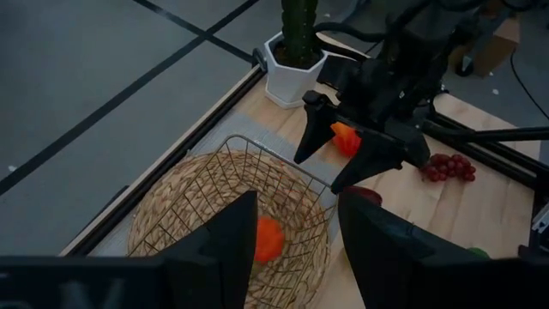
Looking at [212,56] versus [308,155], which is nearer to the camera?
[308,155]

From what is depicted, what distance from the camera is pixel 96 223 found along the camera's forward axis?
50.7cm

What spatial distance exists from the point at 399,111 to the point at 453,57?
246.0 centimetres

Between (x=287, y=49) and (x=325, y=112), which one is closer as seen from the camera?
(x=325, y=112)

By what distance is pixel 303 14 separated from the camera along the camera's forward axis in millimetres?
517

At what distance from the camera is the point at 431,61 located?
0.944 feet

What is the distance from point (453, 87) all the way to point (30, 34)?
10.091ft

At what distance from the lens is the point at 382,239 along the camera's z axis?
0.238 ft

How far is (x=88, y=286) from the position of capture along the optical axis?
0.034 m

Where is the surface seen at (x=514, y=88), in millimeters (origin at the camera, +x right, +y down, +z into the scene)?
(1917, -550, 2213)

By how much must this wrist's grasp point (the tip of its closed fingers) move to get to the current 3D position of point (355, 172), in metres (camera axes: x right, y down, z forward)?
(0.077, -0.002, 0.196)

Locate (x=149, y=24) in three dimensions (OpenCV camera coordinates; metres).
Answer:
(-0.962, -1.007, 2.093)

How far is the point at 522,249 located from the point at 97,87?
2082mm

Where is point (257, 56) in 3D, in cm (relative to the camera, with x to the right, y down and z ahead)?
(-5.1, -27.9, 76.8)

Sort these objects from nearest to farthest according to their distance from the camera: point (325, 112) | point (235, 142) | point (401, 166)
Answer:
point (401, 166)
point (325, 112)
point (235, 142)

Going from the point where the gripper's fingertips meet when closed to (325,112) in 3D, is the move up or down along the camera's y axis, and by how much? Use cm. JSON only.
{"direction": "up", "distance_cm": 8.0}

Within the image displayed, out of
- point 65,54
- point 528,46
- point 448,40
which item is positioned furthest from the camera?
point 528,46

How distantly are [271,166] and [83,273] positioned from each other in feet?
1.895

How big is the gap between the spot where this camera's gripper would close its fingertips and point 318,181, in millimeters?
511

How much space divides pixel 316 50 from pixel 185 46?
165.8 cm

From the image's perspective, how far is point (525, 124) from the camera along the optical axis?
202.1cm

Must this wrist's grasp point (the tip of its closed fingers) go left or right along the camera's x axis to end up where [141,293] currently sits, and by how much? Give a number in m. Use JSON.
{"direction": "left", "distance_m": 0.027}

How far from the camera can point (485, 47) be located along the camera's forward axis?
210.6cm

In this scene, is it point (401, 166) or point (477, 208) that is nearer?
point (401, 166)

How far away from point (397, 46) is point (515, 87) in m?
2.690

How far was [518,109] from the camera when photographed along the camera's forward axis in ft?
6.870

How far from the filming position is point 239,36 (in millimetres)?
2148
